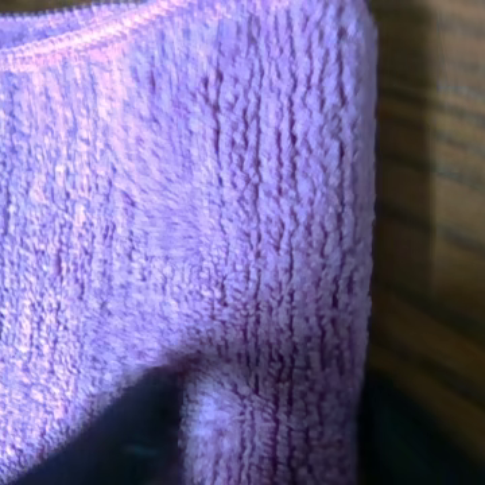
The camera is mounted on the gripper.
The along-axis distance from the fingertips to the purple cloth near (x=121, y=216) works out to 3.1 centimeters.
To grasp the purple cloth near (x=121, y=216), the jaws have to slide left.
For pointing at the purple cloth near (x=121, y=216), the required shift in the wrist image is up.
